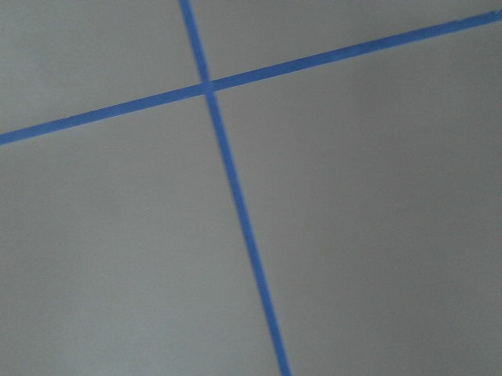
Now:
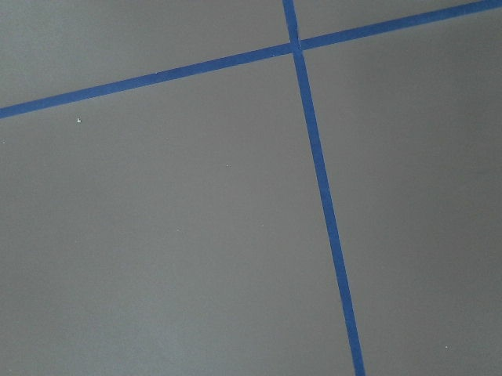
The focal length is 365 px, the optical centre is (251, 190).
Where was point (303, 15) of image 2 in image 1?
[213, 55]
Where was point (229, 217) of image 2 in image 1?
[149, 261]
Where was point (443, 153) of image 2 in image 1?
[361, 191]
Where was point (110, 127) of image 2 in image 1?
[24, 173]
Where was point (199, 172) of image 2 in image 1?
[116, 217]
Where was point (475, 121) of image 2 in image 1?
[392, 158]
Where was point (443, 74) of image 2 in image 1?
[358, 112]
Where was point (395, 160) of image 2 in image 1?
[313, 200]
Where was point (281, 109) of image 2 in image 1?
[196, 151]
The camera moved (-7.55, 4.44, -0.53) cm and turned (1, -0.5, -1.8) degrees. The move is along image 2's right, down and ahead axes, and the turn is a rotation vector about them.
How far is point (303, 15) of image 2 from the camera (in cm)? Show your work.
Match in image 1: (213, 55)
Lens distortion: small
Corrected for the turn = (213, 55) rotated by (-1, 0.5, 1.8) degrees = (221, 61)
Disparity in x = 221 − 303 = -82 px
Pixels from centre = 221 − 251 = -30 px
Depth = (focal length × move right − pixels from centre × move ahead) ÷ disparity = (365 × (-7.55) − (-30) × (-0.53)) ÷ (-82) = (-2755.75 − 15.9) ÷ (-82) = -2771.65 ÷ (-82) = 33.8 cm
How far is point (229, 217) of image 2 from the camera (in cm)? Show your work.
Match in image 1: (149, 261)
Lens distortion: small
Corrected for the turn = (149, 261) rotated by (-1, 0.5, 1.8) degrees = (150, 264)
Disparity in x = 150 − 229 = -79 px
Pixels from centre = 150 − 251 = -101 px
Depth = (focal length × move right − pixels from centre × move ahead) ÷ disparity = (365 × (-7.55) − (-101) × (-0.53)) ÷ (-79) = (-2755.75 − 53.53) ÷ (-79) = -2809.28 ÷ (-79) = 35.6 cm
